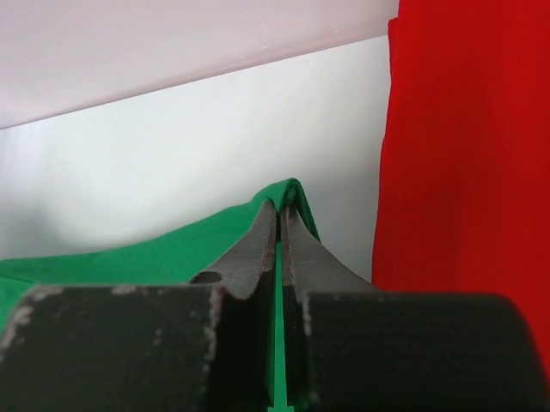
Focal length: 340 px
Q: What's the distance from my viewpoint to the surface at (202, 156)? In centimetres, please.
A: Approx. 33.9 cm.
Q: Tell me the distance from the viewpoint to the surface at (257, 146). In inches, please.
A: Approx. 12.2 in.
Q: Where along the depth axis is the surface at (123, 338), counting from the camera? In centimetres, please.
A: Approx. 3.0 cm.
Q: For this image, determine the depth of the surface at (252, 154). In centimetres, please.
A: Approx. 31.0 cm.
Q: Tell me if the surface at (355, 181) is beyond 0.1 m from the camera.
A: Yes.
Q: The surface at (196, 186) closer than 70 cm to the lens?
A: Yes.
